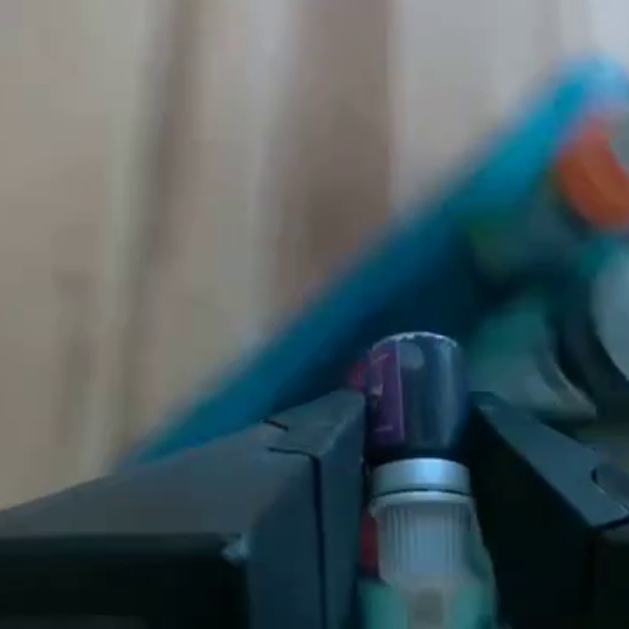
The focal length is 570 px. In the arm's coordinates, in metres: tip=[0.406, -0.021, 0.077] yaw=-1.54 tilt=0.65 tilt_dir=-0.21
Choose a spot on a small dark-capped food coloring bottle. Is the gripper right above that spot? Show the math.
Small dark-capped food coloring bottle: at (407, 393)
Going straight down, the gripper lands at: (423, 410)
Error right in the picture: about -0.006 m
Error up in the picture: about 0.001 m
Picture right, in the arm's axes = (cos(yaw), sin(yaw)) = (cos(-1.54), sin(-1.54)) = (0.031, -1.000)
Picture up, in the arm's axes = (-sin(yaw), cos(yaw)) = (1.000, 0.031)
Move = error right * picture right + error up * picture up = -0.006 * (0.031, -1.000) + 0.001 * (1.000, 0.031) = (0.001, 0.006) m
New position = tip + move = (0.406, -0.021) + (0.001, 0.006) = (0.407, -0.015) m
Length of the move = sqrt(0.001^2 + 0.006^2) = 0.006 m
Lined up (within 0.02 m)? 0.006 < 0.02, so yes
